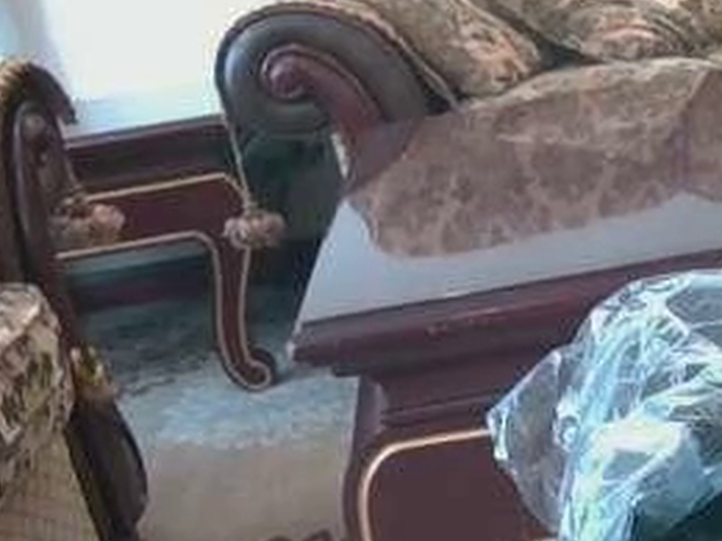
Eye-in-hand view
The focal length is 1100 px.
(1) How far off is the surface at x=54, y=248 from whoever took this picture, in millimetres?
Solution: Around 1360mm
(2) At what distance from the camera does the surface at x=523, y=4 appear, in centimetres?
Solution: Around 205.1cm
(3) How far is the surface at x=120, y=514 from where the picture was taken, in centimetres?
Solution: Around 142.7cm
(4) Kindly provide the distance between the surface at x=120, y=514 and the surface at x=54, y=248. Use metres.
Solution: Around 0.347m
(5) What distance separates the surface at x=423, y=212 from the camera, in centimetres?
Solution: Around 90.6cm
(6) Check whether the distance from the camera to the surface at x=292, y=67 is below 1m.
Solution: Nope
